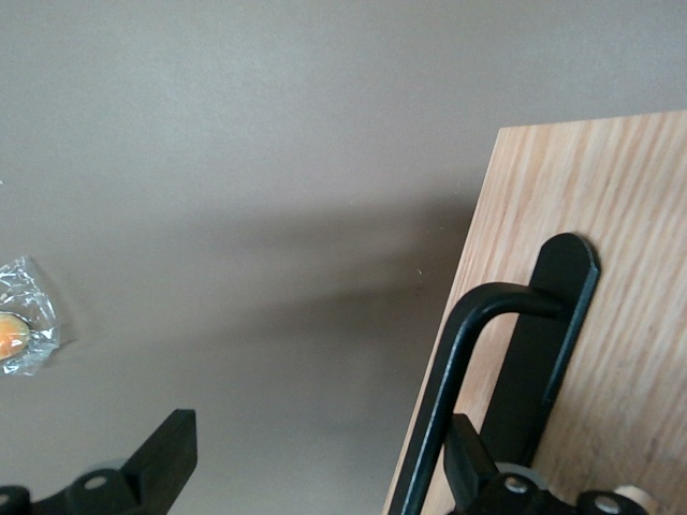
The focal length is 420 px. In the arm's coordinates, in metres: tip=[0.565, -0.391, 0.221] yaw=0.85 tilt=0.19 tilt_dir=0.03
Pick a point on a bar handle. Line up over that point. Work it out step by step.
Bar handle: at (456, 370)
Spot straight below the gripper: (299, 249)
Gap right in the picture ~ 0.044 m
Gap up in the picture ~ 0.027 m (measured in the arm's xy plane; from this camera angle, the point appears below the landing spot)
Picture right, in the arm's axes = (cos(yaw), sin(yaw)) = (cos(0.85), sin(0.85)) = (0.660, 0.751)
Picture up, in the arm's axes = (-sin(yaw), cos(yaw)) = (-0.751, 0.660)
Move = gap right * picture right + gap up * picture up = 0.044 * (0.660, 0.751) + 0.027 * (-0.751, 0.660) = (0.009, 0.051) m
New position = tip + move = (0.565, -0.391) + (0.009, 0.051) = (0.574, -0.340) m
Distance to move = sqrt(0.009**2 + 0.051**2) = 0.052 m
Lined up already (within 0.02 m)? 0.052 >= 0.02, so no
